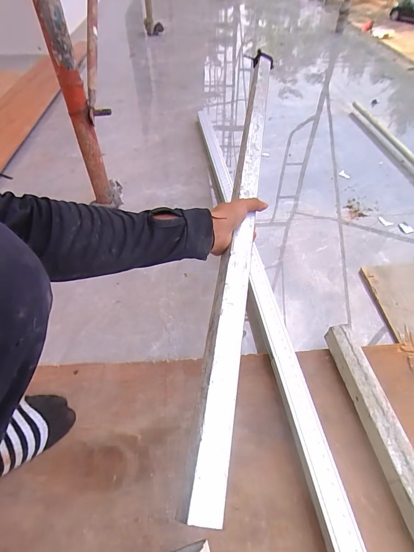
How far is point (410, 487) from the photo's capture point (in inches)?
15.50

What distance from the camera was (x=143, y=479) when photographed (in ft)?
1.454

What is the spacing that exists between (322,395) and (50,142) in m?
1.153

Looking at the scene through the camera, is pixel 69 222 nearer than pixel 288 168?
Yes

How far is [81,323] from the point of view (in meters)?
0.615

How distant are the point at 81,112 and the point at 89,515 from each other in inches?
26.82

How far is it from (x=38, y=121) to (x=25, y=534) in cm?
129.0

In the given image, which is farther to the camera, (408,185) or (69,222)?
(408,185)

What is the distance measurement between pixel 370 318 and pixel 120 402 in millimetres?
479

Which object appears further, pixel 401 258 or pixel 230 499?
pixel 401 258

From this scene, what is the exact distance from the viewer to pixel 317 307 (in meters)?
0.643

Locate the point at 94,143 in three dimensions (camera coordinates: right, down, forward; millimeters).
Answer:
(-244, -289, 700)

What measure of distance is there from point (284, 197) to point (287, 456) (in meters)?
0.648

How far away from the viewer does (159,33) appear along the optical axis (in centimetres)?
203.2

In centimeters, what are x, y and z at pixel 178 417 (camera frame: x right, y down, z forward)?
(-4.4, 21.7, 49.4)

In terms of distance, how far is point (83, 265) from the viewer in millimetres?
363

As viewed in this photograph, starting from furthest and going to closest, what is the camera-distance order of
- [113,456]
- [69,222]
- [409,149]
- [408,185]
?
1. [409,149]
2. [408,185]
3. [113,456]
4. [69,222]

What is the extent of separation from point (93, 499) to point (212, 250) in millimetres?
373

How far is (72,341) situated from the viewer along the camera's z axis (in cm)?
58.8

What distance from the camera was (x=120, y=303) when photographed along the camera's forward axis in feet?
2.130

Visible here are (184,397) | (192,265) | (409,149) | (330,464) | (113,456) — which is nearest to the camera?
(330,464)

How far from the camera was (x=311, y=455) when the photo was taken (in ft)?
1.375

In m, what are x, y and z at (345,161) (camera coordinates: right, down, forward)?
(0.439, -0.362, 1.018)
